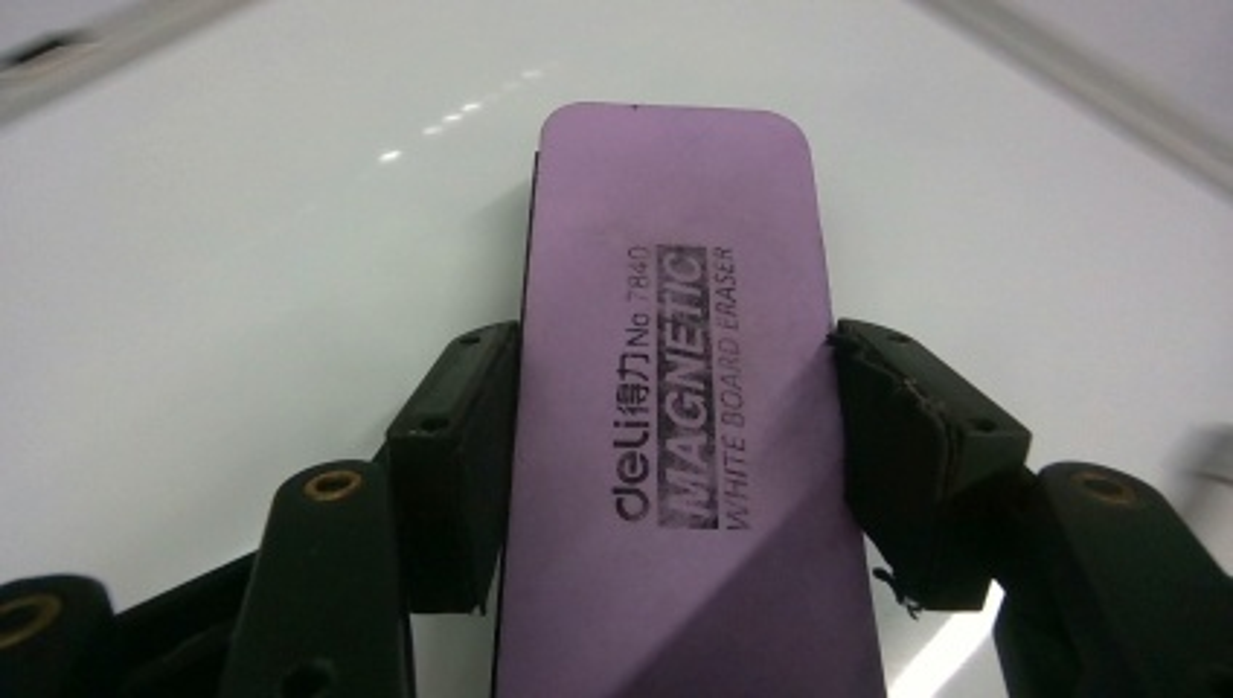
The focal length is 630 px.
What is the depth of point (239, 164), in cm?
14.9
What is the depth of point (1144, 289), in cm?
14.5
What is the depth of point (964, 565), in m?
0.07
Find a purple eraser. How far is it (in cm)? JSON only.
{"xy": [687, 583], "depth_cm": 7.8}
